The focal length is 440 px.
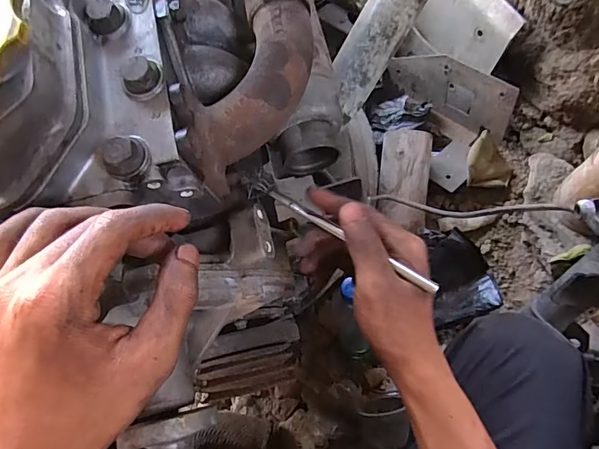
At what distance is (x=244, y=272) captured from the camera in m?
0.35

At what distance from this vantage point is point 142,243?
0.23m

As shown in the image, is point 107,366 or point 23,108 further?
point 23,108

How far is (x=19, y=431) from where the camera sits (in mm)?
177

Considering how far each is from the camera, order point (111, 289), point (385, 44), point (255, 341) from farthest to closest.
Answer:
point (385, 44) → point (255, 341) → point (111, 289)

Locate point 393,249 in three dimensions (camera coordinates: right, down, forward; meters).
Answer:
(0.065, 0.017, 0.306)

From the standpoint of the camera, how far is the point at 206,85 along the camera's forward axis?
332 millimetres

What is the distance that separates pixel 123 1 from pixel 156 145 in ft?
0.40

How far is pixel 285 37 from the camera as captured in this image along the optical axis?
317mm

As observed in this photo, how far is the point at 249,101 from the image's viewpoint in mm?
309

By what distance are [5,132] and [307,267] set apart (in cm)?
20.9

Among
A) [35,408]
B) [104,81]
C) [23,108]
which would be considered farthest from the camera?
[104,81]

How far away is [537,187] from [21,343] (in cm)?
75.0

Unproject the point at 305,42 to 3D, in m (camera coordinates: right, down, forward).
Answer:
(0.005, -0.134, 0.327)

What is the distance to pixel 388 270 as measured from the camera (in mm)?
291

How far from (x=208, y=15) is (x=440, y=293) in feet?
1.80

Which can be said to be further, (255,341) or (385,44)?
(385,44)

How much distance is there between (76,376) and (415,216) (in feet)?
2.10

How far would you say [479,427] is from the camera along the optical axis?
0.982ft

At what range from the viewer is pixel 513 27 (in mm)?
701

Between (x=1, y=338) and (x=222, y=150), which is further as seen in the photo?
(x=222, y=150)

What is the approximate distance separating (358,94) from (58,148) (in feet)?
1.66

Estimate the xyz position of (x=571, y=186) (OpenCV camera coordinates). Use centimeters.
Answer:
(39.7, -5.5, 64.4)
